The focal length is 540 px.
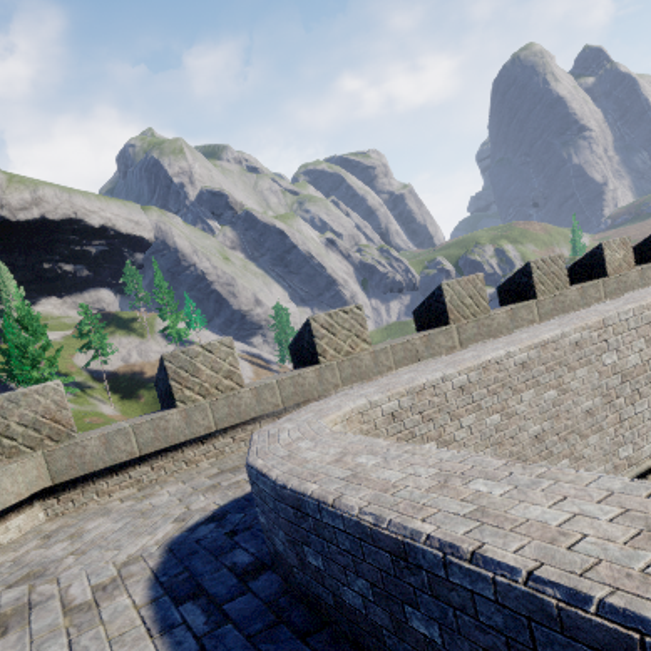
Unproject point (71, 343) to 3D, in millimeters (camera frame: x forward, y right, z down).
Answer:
(77922, -37665, 3242)

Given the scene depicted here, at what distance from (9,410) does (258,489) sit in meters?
5.68

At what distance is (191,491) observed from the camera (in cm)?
761

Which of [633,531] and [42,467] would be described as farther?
[42,467]

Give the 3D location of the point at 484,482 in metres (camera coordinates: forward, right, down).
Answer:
(2.81, 0.85, 0.86)

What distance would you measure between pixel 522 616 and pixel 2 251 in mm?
87729

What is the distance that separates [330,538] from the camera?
10.3 ft

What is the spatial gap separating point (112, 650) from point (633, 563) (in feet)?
12.2

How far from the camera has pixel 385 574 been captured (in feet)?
8.76

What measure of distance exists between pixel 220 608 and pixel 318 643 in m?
1.14

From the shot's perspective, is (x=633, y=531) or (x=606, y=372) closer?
(x=633, y=531)

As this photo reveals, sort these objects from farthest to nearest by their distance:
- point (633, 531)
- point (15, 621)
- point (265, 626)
point (15, 621) > point (265, 626) > point (633, 531)

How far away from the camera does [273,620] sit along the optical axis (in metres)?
3.72

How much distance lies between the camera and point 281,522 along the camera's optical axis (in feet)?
12.4

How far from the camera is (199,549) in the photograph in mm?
5293

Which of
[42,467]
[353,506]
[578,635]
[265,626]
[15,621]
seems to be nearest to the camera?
[578,635]

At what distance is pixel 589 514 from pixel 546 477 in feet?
1.59

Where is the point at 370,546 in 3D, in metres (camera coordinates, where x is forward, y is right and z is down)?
(2.74, 0.24, 1.19)

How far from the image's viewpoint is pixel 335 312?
435 inches

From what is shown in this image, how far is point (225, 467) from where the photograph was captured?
848 centimetres

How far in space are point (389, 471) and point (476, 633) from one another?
129 centimetres

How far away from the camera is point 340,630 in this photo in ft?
10.9

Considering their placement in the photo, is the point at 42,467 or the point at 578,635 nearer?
the point at 578,635
